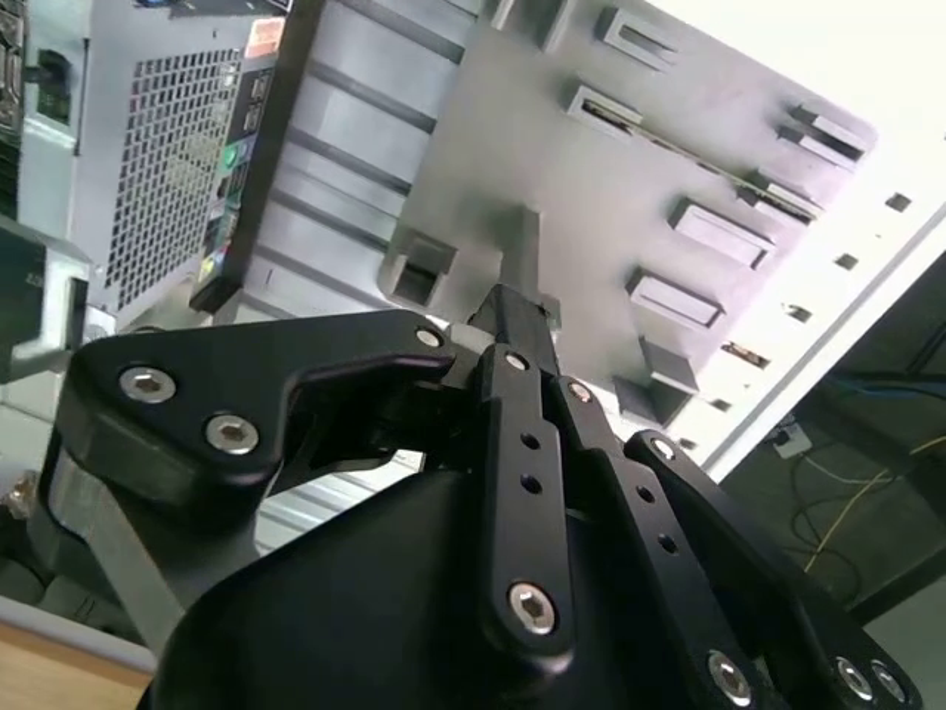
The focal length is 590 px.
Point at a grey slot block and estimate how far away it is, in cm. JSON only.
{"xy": [707, 228], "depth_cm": 32.6}
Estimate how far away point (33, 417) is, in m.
0.24
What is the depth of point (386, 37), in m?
0.31
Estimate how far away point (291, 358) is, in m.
0.09
